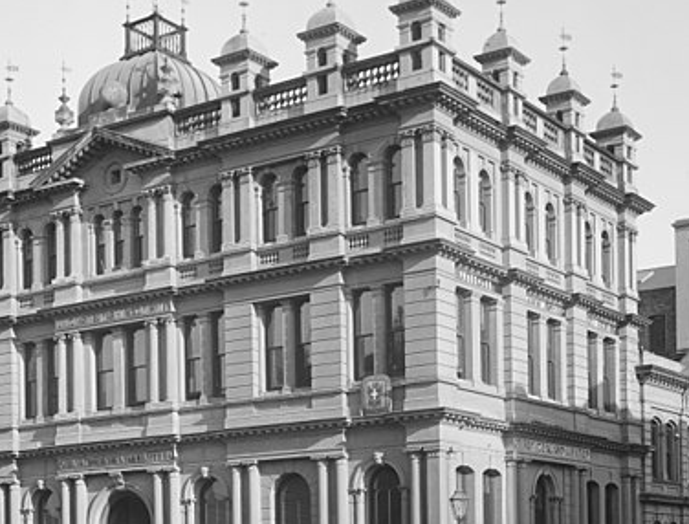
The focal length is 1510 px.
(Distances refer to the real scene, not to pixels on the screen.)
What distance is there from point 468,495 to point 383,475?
210 cm

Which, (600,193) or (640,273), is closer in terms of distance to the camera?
(600,193)

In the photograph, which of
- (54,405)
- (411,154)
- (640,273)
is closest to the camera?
(411,154)

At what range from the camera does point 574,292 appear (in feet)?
139

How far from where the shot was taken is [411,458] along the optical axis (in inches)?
1401

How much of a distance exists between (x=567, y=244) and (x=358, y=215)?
792cm

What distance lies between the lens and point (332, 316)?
37456 mm

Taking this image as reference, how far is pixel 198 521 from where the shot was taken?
131 ft

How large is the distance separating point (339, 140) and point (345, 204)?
1.61 metres

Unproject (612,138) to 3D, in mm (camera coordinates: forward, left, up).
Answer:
(47617, -8462, 3899)

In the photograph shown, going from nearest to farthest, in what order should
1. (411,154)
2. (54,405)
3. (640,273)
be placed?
(411,154) → (54,405) → (640,273)

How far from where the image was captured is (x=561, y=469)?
1612 inches

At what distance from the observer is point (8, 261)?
45.0 m

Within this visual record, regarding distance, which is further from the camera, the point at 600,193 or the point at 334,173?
the point at 600,193

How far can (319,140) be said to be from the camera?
38105mm

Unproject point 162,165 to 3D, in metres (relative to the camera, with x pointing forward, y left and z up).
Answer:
(41.21, 4.96, 2.62)

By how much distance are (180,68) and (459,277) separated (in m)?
15.4

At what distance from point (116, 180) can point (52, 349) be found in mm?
5404

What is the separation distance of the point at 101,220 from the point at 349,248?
8.80 m

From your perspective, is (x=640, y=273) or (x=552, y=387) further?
(x=640, y=273)

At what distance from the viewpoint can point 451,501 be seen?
32.7 metres

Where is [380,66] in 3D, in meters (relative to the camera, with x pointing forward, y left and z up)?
(37.72, -0.89, 4.86)

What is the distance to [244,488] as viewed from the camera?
38.6 m
